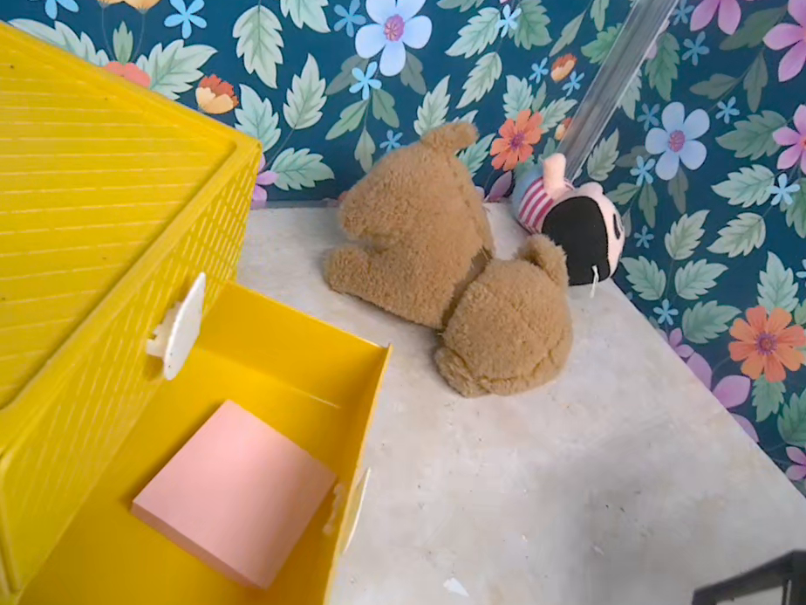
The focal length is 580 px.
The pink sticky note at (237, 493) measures 7.5cm across.
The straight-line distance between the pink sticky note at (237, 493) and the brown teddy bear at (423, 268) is 26.1cm.
